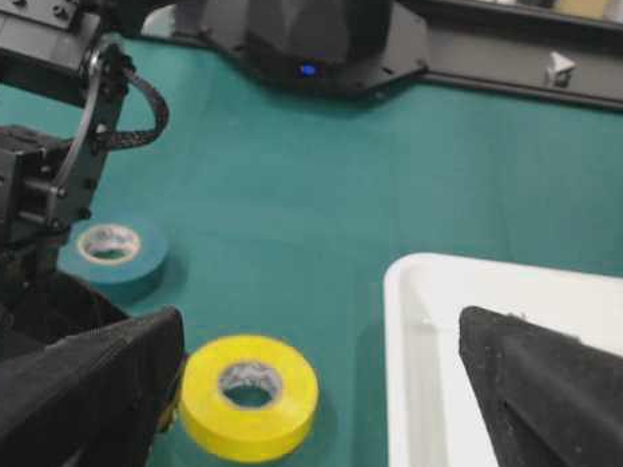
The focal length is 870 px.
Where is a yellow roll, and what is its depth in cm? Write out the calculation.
Location: (246, 435)
Edges: (182, 394), (316, 403)
Apparent size = sqrt((316 - 182)^2 + (403 - 394)^2) = 134 px
Physical size: about 6.9 cm
Depth = focal length * physical size / apparent size = 870 * 6.9 / 134 = 44.8 cm
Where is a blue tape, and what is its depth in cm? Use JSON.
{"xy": [115, 252], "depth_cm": 53.4}
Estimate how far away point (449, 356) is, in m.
0.518
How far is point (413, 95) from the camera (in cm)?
75.3
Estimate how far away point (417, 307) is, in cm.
52.6
